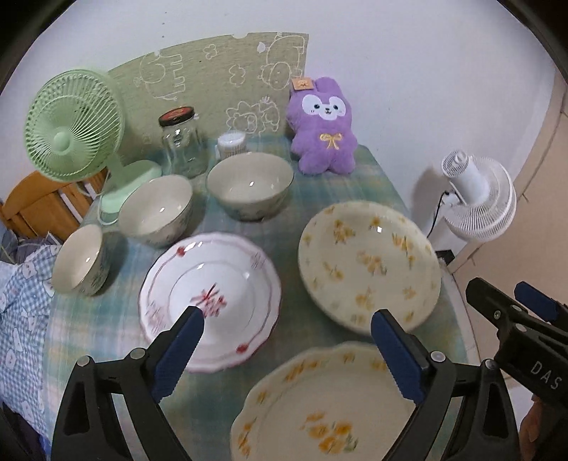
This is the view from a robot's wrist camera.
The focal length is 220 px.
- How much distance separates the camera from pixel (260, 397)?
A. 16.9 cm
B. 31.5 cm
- A
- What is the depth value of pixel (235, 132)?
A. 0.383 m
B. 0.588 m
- A
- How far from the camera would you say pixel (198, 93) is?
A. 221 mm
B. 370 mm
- B
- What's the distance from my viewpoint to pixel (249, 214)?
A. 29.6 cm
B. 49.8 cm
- A
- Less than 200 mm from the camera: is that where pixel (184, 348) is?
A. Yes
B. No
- A
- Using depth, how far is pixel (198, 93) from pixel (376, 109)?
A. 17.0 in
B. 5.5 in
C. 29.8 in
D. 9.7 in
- A
